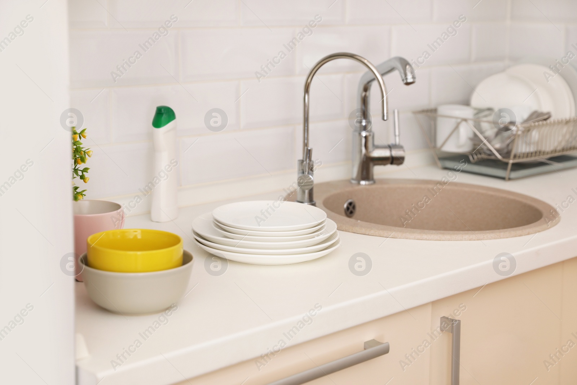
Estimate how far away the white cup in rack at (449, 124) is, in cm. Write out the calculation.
Endpoints: (455, 104), (455, 152)
Actual size ≈ 10.6 cm
Size in pixels = 152 − 104 = 48 px
Focal length ≈ 1440 px
Depth = focal length × actual size ÷ size in pixels = 1440 × 10.6 ÷ 48 = 318.0 cm
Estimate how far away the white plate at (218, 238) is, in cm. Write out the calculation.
Endpoints: (192, 227), (333, 233)
Actual size ≈ 24.5 cm
Size in pixels = √((333 − 192)² + (233 − 227)²) = 141 px
Depth = focal length × actual size ÷ size in pixels = 1440 × 24.5 ÷ 141 = 250.2 cm
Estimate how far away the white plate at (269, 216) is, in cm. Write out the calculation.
Endpoints: (212, 215), (326, 215)
Actual size ≈ 20.6 cm
Size in pixels = 326 − 212 = 114 px
Depth = focal length × actual size ÷ size in pixels = 1440 × 20.6 ÷ 114 = 260.2 cm
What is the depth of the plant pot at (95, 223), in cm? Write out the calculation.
Endpoints: (80, 200), (82, 281)
Actual size ≈ 13.4 cm
Size in pixels = √((82 − 80)² + (281 − 200)²) = 81 px
Depth = focal length × actual size ÷ size in pixels = 1440 × 13.4 ÷ 81 = 238.2 cm
